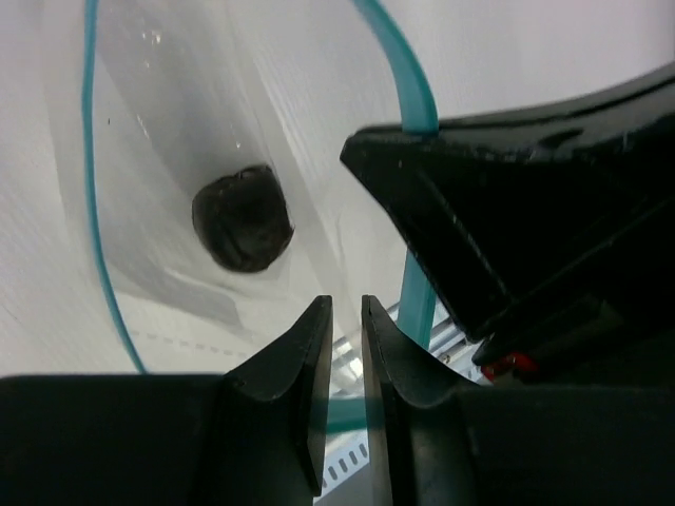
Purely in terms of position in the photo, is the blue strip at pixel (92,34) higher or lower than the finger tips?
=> higher
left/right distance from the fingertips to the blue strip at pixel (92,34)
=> 5 inches left
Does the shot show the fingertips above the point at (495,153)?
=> no
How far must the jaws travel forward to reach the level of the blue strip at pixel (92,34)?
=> 6 inches
